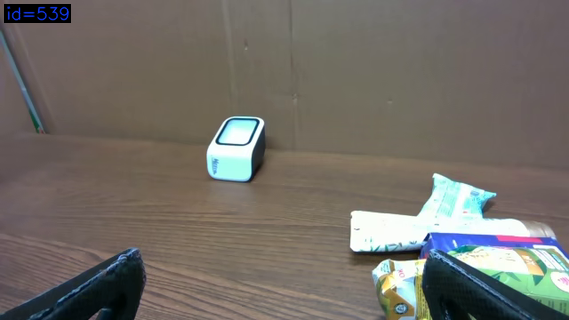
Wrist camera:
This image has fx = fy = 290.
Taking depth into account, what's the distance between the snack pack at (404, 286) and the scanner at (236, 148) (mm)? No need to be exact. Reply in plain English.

Roughly 371 millimeters in a straight line.

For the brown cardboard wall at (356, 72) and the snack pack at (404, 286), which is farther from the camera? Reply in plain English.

Looks like the brown cardboard wall.

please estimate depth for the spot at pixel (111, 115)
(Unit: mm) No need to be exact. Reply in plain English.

About 794 millimeters.

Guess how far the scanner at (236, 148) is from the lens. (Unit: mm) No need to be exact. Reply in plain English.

The depth is 525 millimeters.

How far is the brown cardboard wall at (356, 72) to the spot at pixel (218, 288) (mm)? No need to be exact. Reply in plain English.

Straight line: 448 millimeters.

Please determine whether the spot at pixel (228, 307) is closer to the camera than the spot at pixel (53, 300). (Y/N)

N.

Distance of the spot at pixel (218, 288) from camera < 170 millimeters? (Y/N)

N.

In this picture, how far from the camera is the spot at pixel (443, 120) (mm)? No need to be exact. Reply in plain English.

Maybe 545 millimeters.

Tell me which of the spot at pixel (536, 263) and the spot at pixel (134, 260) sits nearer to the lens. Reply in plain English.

The spot at pixel (134, 260).

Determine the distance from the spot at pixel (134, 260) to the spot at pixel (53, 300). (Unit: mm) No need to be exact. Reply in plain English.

They're about 29 millimeters apart.

